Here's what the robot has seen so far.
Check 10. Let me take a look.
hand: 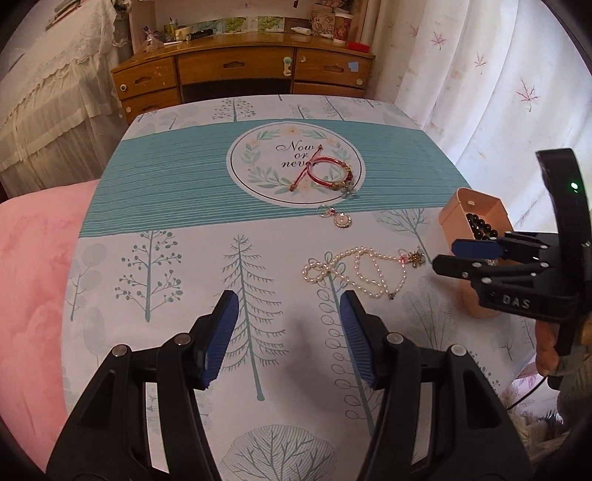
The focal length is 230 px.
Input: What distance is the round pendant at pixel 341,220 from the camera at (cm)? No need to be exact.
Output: Approx. 26 centimeters.
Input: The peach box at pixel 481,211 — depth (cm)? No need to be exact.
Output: Approx. 28 centimeters.
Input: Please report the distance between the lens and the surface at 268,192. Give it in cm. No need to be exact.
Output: Approx. 28 centimeters.
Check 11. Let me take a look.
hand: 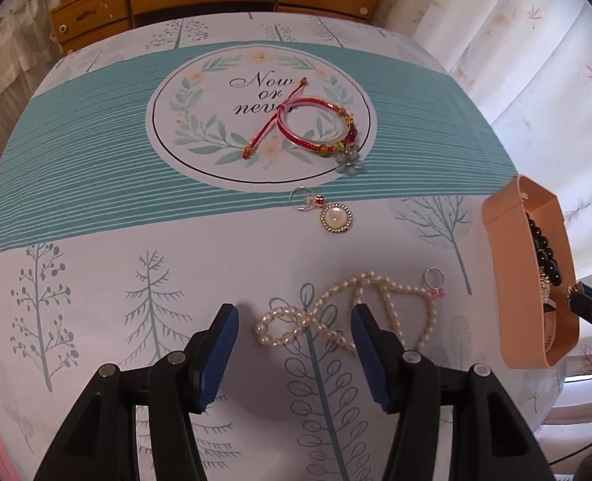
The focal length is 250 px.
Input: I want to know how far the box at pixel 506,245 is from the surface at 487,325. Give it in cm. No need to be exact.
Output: Approx. 7 centimeters.
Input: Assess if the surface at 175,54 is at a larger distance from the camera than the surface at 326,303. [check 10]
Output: Yes.
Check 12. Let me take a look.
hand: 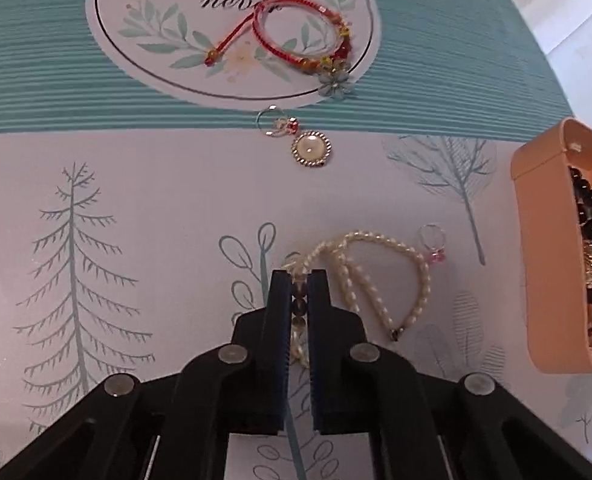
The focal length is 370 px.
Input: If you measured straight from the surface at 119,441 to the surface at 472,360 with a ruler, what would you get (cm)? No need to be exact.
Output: Approx. 19 centimeters.
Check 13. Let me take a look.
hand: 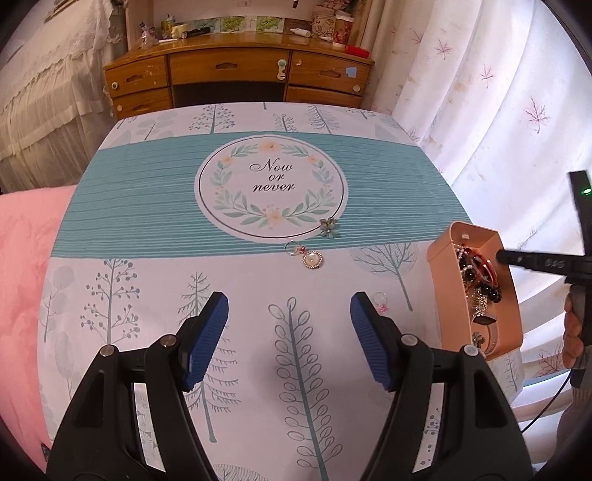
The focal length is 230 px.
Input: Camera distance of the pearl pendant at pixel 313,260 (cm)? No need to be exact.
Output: Approx. 23 centimeters.
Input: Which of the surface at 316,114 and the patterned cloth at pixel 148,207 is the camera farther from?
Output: The surface at 316,114.
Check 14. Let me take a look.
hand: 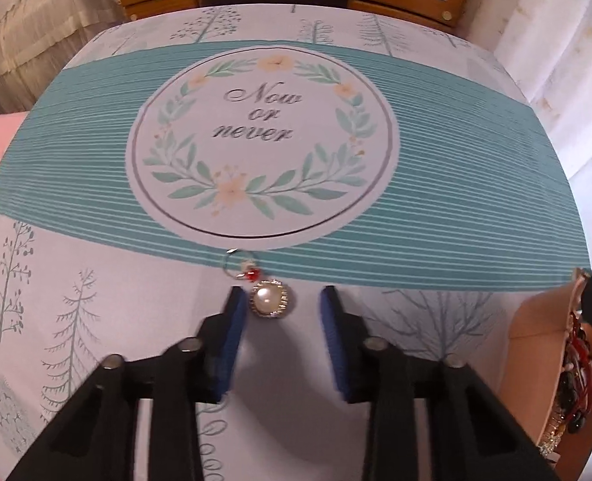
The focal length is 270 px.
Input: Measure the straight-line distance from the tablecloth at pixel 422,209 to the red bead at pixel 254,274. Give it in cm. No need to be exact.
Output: Approx. 11 centimeters.
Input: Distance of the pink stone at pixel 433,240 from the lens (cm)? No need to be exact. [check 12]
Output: Approx. 20 centimeters.
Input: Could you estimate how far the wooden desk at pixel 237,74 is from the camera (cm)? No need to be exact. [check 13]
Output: Approx. 74 centimeters.
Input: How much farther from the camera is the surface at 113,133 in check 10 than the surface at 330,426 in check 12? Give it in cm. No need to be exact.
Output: 75 centimeters.
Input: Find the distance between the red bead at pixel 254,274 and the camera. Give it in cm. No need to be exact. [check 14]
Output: Approx. 13 centimeters.
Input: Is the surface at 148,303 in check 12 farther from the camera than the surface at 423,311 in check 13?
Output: No.
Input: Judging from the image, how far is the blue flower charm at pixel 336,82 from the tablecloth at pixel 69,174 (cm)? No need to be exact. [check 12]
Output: Approx. 15 centimeters.
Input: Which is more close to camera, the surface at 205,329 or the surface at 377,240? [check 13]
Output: The surface at 205,329.
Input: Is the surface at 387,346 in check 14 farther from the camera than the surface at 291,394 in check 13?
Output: No.
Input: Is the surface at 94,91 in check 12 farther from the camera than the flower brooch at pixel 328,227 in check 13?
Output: No.
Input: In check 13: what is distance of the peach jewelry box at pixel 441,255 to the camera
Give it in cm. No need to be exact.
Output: Approx. 23 centimeters.
